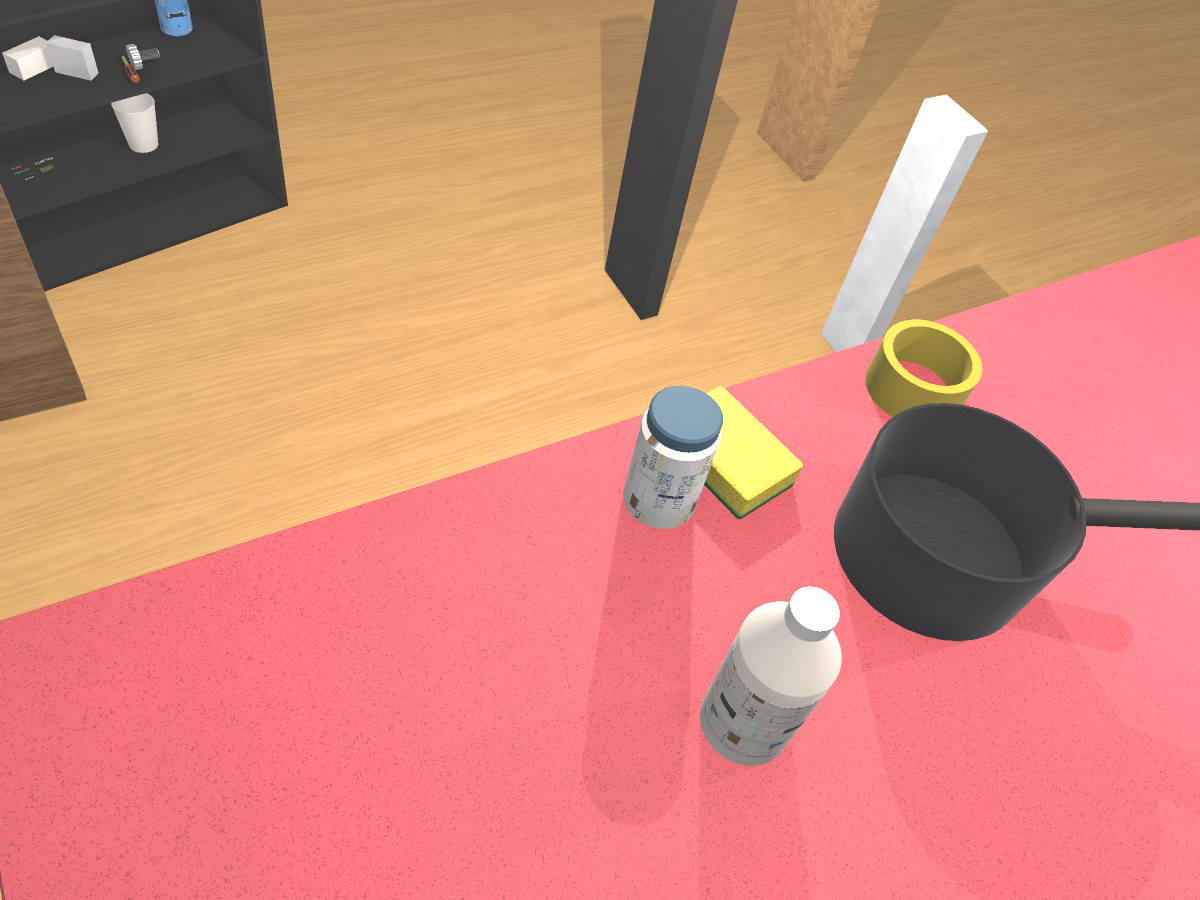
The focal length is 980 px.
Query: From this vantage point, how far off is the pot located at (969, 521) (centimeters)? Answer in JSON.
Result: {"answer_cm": 85.1}
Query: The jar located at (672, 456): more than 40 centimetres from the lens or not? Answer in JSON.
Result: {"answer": true}
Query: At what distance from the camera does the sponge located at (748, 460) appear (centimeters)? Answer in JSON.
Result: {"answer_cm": 82.4}
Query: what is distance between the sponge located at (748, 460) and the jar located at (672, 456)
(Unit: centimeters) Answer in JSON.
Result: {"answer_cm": 11.9}
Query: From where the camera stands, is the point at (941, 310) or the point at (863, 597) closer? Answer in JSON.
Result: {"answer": "point at (863, 597)"}
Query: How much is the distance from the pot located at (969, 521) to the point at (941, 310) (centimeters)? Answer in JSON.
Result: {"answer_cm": 178.3}
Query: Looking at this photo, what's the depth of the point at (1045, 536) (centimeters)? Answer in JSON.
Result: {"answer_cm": 80.1}
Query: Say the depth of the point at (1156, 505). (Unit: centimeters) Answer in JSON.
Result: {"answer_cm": 75.6}
